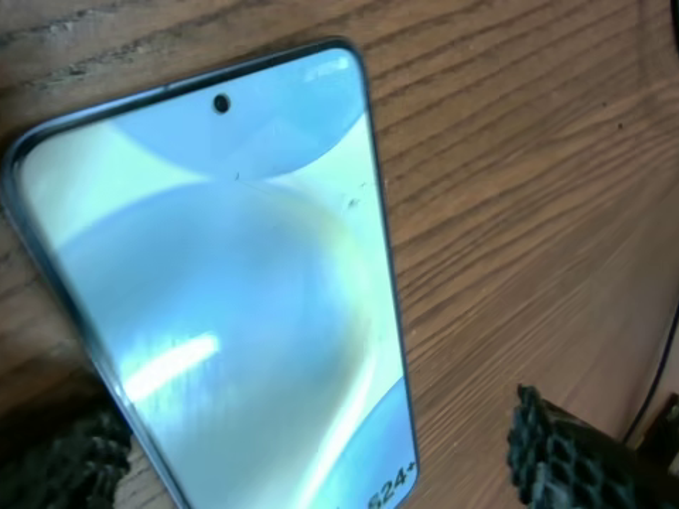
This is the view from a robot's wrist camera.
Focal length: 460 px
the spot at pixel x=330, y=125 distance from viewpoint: 106 millimetres.
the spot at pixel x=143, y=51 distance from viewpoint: 81 millimetres.
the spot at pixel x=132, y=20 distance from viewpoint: 79 millimetres.
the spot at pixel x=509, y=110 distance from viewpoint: 162 millimetres.
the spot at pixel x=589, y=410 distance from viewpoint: 322 millimetres.
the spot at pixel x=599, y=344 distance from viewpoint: 297 millimetres.
